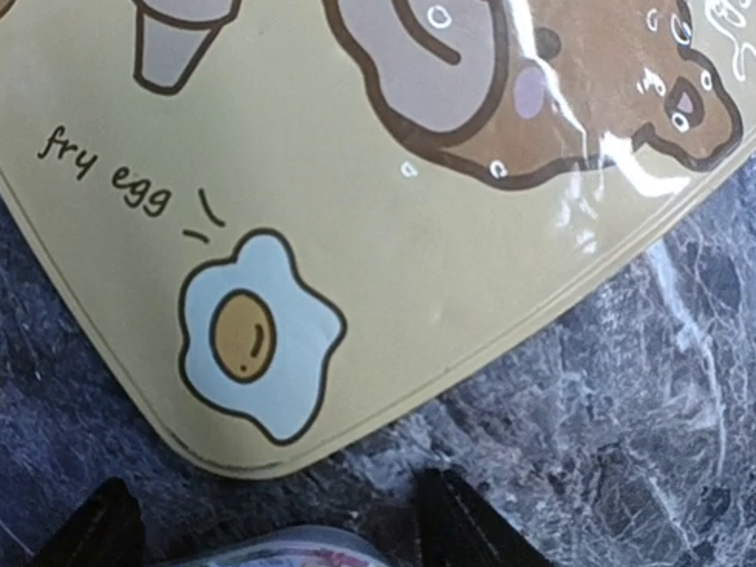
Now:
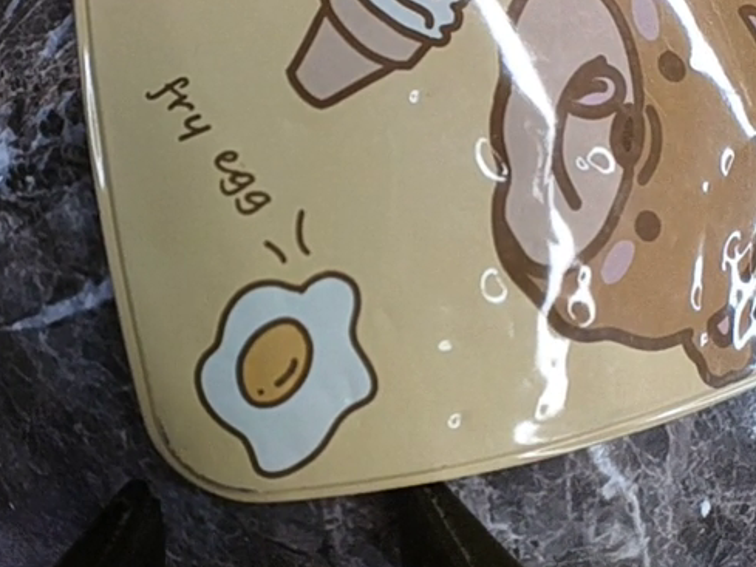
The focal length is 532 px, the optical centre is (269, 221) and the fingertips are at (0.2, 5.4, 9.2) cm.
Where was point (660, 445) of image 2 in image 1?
[732, 291]
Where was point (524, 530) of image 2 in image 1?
[598, 383]
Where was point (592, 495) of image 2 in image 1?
[667, 344]
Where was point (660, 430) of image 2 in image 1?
[731, 274]
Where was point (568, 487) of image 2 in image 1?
[641, 332]
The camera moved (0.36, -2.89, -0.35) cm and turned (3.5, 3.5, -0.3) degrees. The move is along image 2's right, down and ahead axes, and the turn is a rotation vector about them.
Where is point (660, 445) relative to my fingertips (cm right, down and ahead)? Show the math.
Match in image 1: (732, 291)
Lens distortion: too large to triangulate
Depth by eye ≈ 8.6 cm
Right of the camera ≈ 8.5 cm
Down from the camera ≈ 4.9 cm
Offset = (right, down, depth) - fingertips = (8.5, 4.9, 8.6) - (0.2, 5.4, 9.2) = (8.3, -0.5, -0.6) cm
Between the fingers? no
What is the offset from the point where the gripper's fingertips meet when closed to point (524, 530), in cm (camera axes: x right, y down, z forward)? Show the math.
Match in image 1: (598, 383)
Lens distortion: too large to triangulate
Depth by eye ≈ 9.1 cm
Right of the camera ≈ 5.4 cm
Down from the camera ≈ 6.6 cm
Offset = (right, down, depth) - fingertips = (5.4, 6.6, 9.1) - (0.2, 5.4, 9.2) = (5.2, 1.2, -0.1) cm
Between the fingers? no
